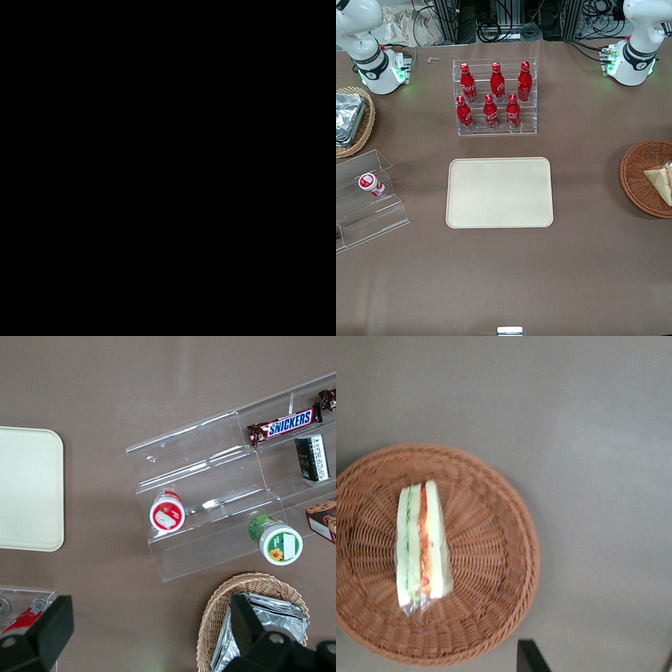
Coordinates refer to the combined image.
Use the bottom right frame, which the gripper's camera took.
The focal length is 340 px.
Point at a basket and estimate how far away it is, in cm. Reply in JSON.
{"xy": [354, 583], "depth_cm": 48.4}
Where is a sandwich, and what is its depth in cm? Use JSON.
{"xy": [423, 542], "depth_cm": 38.0}
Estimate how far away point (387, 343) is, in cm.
41.6
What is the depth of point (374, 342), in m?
0.417
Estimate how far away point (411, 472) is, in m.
0.436
